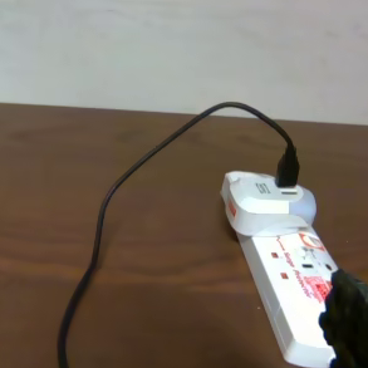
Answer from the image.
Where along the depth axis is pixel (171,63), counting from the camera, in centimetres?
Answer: Approx. 58.5 cm
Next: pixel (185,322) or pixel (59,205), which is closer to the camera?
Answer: Pixel (185,322)
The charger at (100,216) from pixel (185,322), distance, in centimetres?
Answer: Approx. 12.5 cm
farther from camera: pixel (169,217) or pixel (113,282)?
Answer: Pixel (169,217)
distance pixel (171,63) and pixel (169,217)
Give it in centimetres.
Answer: Approx. 28.0 cm
